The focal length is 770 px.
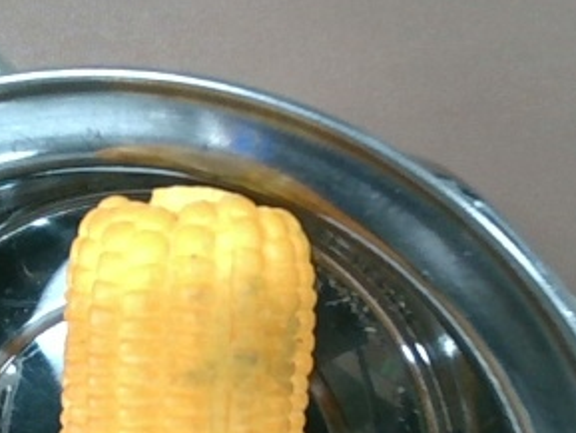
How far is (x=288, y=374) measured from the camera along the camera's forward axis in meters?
0.162

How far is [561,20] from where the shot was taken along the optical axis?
0.975 feet

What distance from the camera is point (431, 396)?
0.212 metres

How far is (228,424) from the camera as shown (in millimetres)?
157

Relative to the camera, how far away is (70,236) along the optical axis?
8.26 inches

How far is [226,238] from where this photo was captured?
0.157 metres

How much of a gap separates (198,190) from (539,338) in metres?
0.077

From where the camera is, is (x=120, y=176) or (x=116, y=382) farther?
(x=120, y=176)

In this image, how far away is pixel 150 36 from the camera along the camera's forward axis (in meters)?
0.289

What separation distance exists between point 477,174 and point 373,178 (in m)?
0.146

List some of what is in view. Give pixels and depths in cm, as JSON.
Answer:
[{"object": "pot", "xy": [523, 358], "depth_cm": 16.4}, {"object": "corn", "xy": [184, 398], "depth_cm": 15.6}]

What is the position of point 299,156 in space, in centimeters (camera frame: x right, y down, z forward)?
(0.2, -1.2, 16.0)

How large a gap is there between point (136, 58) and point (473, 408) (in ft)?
0.574

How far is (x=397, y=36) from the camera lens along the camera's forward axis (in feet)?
0.964

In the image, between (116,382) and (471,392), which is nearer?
(116,382)

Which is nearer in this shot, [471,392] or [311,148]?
[311,148]

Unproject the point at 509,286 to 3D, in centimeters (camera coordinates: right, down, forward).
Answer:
(4.5, 1.4, 16.0)

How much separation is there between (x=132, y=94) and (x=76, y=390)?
62mm
